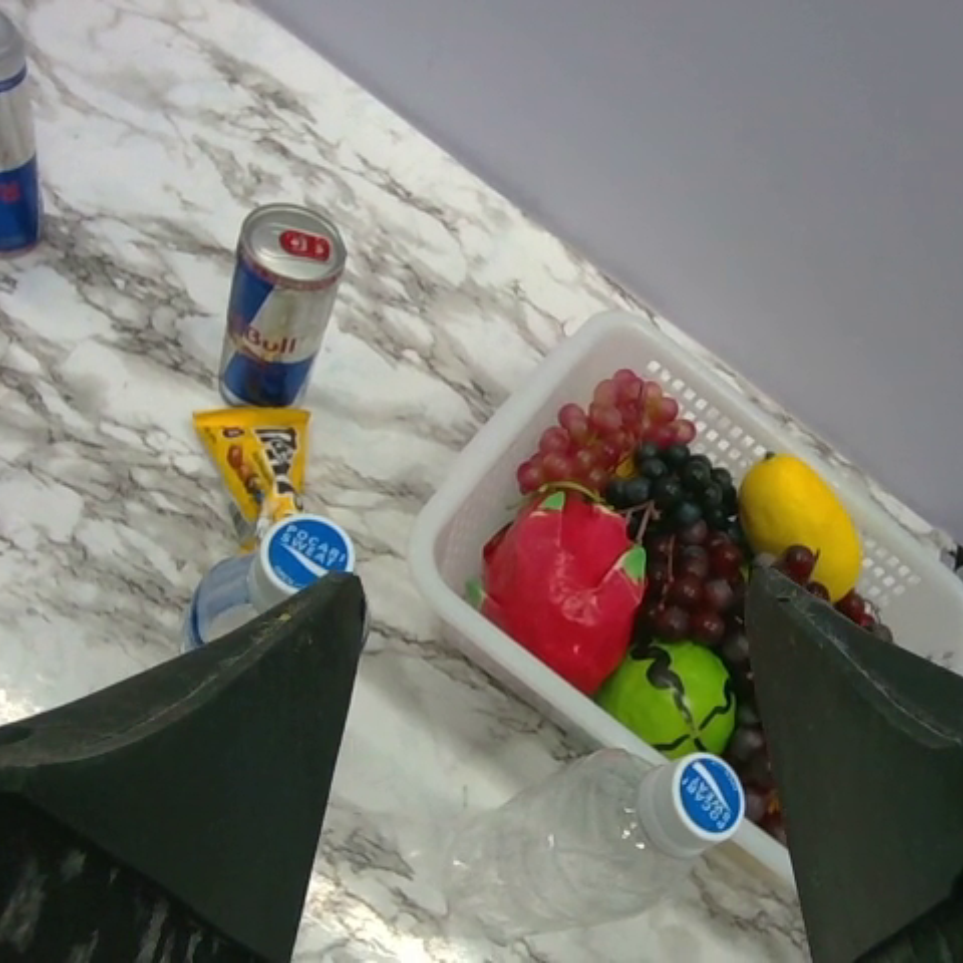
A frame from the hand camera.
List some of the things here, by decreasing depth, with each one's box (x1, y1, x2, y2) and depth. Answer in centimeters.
- yellow fruit: [738, 455, 863, 602]; 50.5 cm
- red grape bunch: [516, 369, 696, 494]; 49.3 cm
- yellow snack packet: [193, 407, 309, 552]; 44.0 cm
- green round fruit: [596, 642, 736, 758]; 42.8 cm
- red dragon fruit: [471, 490, 646, 696]; 42.3 cm
- blue silver drink can: [219, 205, 345, 407]; 39.4 cm
- clear plastic bottle: [443, 748, 744, 941]; 28.7 cm
- clear plastic bottle: [183, 514, 355, 652]; 24.6 cm

